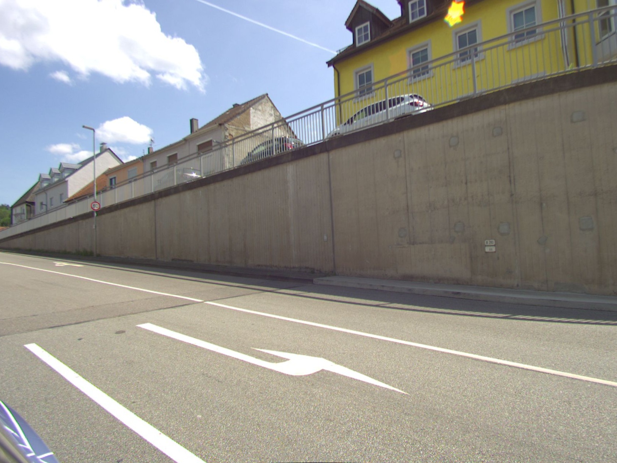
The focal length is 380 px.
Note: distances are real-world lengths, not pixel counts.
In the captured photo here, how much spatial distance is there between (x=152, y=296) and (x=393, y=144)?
7.41m

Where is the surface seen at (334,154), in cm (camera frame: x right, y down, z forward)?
(84, -236, 1208)

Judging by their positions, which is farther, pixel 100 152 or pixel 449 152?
pixel 100 152

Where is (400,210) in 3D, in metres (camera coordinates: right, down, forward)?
(2.55, -0.58, 10.54)

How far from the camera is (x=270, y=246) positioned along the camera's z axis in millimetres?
14179

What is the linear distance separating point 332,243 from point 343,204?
1249mm

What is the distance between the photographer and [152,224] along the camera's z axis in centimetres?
2063

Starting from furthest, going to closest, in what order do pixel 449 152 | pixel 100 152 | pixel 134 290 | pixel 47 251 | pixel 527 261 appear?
pixel 100 152
pixel 47 251
pixel 134 290
pixel 449 152
pixel 527 261

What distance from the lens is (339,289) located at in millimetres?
10001

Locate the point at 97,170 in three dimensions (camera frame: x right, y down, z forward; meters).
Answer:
(-29.14, -8.18, 53.98)

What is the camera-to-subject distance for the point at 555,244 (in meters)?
8.19

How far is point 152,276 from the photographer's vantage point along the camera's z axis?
48.0ft

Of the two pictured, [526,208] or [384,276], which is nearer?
[526,208]

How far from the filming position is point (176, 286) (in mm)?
11314

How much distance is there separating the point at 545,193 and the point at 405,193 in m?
3.35

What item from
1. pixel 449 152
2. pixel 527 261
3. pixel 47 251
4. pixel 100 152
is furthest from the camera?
pixel 100 152

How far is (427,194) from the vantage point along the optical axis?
10068mm

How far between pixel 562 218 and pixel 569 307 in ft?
6.84

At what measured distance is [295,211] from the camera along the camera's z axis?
13241mm

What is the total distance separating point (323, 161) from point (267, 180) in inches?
110

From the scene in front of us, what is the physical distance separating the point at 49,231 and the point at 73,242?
20.2ft

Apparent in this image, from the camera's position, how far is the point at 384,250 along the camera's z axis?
1088 cm
